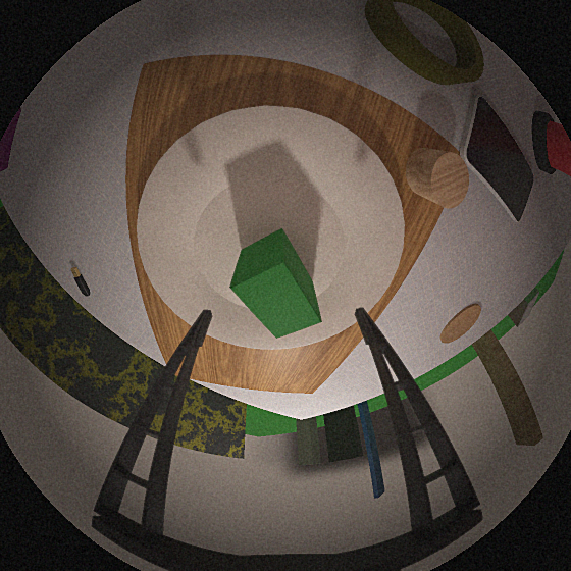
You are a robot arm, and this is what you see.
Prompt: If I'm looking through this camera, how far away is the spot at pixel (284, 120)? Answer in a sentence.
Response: The spot at pixel (284, 120) has a depth from the camera of 8.3 centimetres.

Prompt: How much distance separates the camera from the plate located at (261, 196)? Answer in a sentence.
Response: The camera's distance to the plate located at (261, 196) comes out to 12.1 centimetres.

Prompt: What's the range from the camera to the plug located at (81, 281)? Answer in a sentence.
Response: The distance between the lens and the plug located at (81, 281) is 15.0 centimetres.

